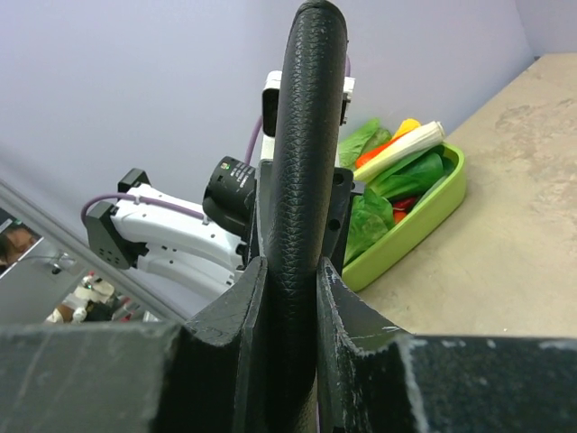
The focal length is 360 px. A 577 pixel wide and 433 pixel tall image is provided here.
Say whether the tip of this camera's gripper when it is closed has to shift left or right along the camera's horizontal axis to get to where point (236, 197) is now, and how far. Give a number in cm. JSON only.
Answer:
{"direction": "left", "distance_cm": 5.4}

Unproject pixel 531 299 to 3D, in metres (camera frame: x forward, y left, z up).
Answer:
(0.448, -0.301, -0.100)

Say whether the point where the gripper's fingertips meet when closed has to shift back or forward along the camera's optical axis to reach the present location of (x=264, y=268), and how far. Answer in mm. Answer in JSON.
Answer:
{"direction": "back", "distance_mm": 21}

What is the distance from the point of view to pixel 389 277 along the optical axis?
0.629 metres

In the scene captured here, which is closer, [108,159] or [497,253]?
[497,253]

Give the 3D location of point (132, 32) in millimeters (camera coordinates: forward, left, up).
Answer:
(609, 284, 330)

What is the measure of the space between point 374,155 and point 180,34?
16.56 inches

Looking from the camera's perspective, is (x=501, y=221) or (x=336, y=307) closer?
(x=336, y=307)

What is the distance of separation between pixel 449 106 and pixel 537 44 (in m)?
0.235

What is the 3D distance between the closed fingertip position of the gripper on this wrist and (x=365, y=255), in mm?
450

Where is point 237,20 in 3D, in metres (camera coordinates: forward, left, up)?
(0.644, 0.106, 0.369)

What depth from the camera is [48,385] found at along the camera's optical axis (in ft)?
0.100

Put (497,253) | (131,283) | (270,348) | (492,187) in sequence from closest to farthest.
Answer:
(270,348), (497,253), (492,187), (131,283)

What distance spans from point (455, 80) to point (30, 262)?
1243 mm

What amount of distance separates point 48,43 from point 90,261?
0.396m

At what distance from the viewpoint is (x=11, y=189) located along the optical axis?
2.076ft

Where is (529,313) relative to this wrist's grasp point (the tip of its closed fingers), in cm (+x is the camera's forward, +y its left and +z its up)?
(28.9, -29.4, -9.7)

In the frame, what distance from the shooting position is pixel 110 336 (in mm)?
33

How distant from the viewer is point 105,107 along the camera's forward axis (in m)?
0.643

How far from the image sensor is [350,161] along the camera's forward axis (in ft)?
2.432

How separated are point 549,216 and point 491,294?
0.492ft

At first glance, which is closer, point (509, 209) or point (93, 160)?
point (509, 209)

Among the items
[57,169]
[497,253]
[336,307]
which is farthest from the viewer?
[57,169]

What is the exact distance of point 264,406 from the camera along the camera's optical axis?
0.366ft

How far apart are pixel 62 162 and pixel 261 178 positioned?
1.968ft

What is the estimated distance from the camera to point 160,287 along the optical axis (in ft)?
2.590

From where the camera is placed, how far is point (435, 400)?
0.034 meters
